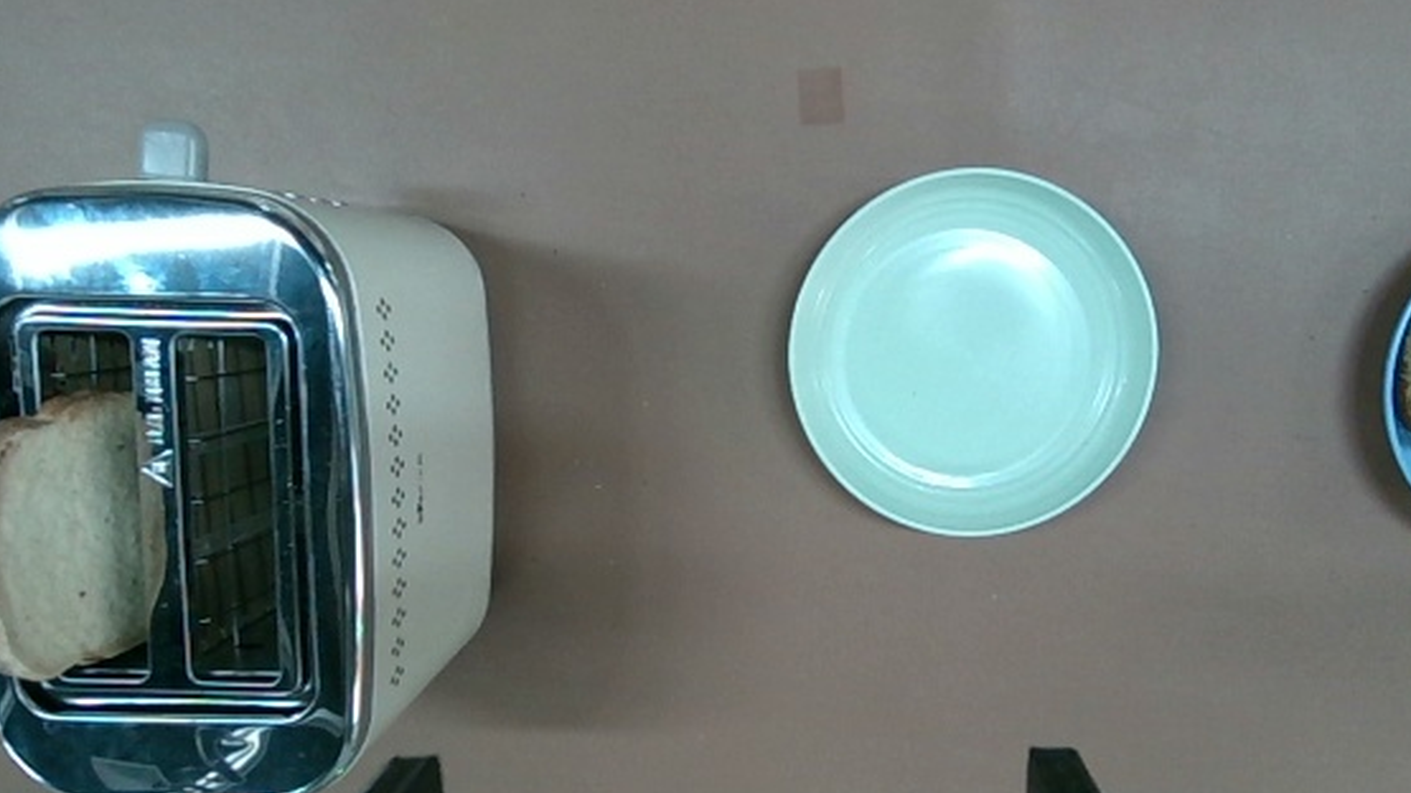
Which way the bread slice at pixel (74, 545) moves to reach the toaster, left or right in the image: right.
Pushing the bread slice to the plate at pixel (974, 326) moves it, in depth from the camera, farther
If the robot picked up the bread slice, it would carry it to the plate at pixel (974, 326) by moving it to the right in the frame.
